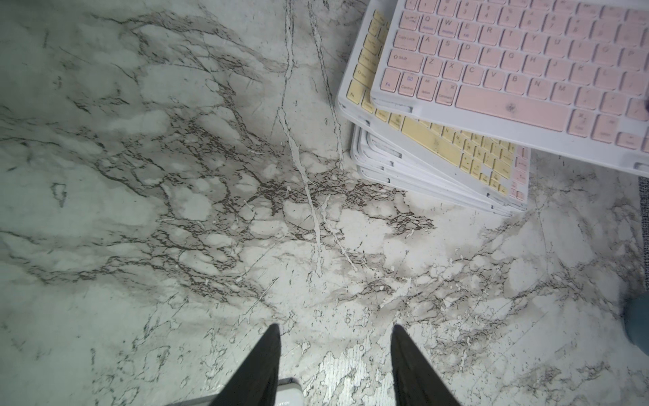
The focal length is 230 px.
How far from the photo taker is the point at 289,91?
0.220 meters

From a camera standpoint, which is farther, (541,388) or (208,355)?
(541,388)

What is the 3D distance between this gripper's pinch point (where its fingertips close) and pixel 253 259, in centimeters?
11.9

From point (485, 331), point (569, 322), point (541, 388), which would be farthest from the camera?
point (569, 322)

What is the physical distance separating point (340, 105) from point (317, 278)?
152 millimetres

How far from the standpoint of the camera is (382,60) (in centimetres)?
20.1

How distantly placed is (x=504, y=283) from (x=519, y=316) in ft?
0.162

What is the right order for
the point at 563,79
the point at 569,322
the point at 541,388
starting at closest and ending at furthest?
the point at 563,79, the point at 541,388, the point at 569,322

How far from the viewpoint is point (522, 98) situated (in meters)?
0.180

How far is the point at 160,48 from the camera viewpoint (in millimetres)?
183

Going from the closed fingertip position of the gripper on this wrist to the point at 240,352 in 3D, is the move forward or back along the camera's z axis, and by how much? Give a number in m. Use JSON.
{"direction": "forward", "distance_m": 0.090}

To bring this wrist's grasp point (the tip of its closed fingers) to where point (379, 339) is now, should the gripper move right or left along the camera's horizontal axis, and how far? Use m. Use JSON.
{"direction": "right", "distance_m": 0.048}

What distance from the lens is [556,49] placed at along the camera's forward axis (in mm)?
182

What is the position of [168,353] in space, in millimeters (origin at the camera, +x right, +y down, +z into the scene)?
(-121, 101, 167)

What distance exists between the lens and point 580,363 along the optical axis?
0.347m

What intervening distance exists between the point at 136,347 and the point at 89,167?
123mm

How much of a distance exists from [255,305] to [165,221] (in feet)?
0.306

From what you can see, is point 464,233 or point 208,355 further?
point 464,233

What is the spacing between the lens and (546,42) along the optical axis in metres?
0.184

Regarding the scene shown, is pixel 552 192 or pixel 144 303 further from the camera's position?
pixel 552 192

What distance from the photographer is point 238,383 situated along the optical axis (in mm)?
64

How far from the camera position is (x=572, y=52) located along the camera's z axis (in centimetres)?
18.0

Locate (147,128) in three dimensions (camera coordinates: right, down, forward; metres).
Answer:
(-0.142, -0.057, 0.175)

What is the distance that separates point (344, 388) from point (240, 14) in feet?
1.117

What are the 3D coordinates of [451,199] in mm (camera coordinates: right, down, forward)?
(148, -8, 282)

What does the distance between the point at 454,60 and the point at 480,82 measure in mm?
28

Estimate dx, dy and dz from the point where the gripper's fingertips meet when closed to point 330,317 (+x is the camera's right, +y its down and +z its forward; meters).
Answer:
(-0.002, 0.048, 0.120)
